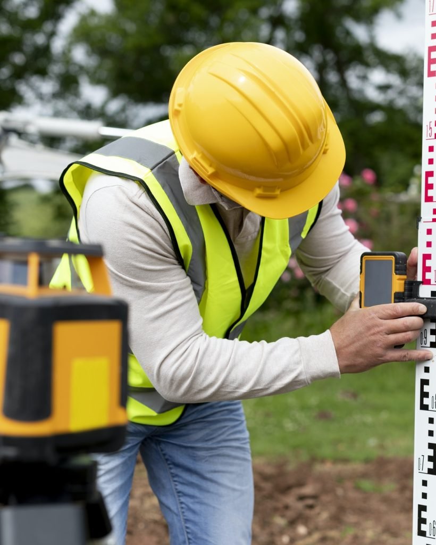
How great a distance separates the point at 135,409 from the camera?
2.21 meters

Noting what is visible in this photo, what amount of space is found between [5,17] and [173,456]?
49.3 ft

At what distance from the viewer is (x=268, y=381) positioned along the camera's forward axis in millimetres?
1851

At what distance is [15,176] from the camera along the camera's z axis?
5395mm

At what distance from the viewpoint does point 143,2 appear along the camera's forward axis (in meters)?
15.9

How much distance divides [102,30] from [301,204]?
50.9ft

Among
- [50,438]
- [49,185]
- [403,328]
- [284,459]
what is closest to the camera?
[50,438]

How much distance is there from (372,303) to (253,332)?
5.06m

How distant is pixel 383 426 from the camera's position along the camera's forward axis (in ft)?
17.1

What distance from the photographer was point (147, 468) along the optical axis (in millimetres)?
2465

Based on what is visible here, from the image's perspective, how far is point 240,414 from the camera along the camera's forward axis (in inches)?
96.7

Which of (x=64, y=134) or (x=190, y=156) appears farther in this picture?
(x=64, y=134)

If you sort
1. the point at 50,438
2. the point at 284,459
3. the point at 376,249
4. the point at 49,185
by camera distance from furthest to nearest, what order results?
the point at 49,185, the point at 376,249, the point at 284,459, the point at 50,438

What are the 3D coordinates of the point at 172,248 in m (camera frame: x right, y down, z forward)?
(-0.13, -0.06, 1.91)

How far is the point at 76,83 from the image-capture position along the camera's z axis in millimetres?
16875

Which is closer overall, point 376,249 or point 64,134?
point 64,134

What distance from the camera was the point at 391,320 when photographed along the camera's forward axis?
1.80m

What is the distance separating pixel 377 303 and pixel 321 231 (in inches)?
21.5

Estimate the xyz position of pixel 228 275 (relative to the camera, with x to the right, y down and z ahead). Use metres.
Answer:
(0.03, 0.01, 2.07)

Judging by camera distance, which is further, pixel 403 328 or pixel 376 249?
pixel 376 249

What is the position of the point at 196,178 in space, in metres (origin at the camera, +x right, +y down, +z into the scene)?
(-0.06, -0.26, 1.90)

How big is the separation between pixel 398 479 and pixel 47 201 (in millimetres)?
13352

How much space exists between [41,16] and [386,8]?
26.6 ft
